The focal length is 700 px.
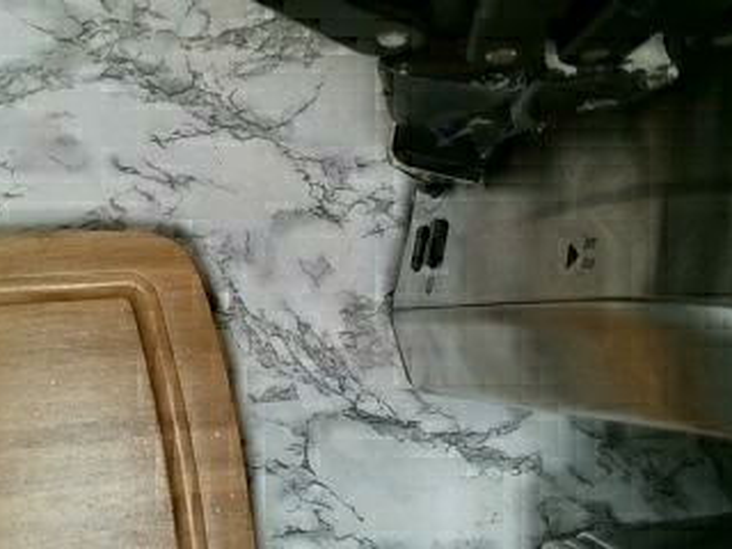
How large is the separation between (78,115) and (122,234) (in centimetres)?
5.2

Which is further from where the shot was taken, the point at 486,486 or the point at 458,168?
the point at 486,486

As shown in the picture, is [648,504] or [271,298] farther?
[648,504]

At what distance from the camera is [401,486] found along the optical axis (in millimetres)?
281

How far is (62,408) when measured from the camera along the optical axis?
0.235 m

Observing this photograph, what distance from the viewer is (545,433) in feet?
0.972

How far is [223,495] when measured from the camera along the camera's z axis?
0.246 metres

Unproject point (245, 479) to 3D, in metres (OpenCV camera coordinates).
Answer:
(-0.042, 0.072, 0.249)

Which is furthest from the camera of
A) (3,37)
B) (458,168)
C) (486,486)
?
(486,486)

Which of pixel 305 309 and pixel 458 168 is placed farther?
pixel 305 309

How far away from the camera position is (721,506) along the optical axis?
31.4 cm

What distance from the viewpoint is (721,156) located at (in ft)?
0.403

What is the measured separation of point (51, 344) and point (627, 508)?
238 mm

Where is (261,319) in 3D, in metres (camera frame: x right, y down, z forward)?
(-0.040, 0.017, 0.272)

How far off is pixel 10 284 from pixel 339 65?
15.0 cm

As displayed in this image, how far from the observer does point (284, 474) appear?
0.886ft

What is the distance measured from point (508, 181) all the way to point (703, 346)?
7.0 cm

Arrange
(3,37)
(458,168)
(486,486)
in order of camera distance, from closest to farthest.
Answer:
(458,168) < (3,37) < (486,486)

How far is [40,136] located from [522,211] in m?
0.183

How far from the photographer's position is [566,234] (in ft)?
0.491

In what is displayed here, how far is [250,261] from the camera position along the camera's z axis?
27.2 cm

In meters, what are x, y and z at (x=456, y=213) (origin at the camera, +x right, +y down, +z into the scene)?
(0.027, -0.018, 0.211)

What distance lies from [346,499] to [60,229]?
0.149 metres
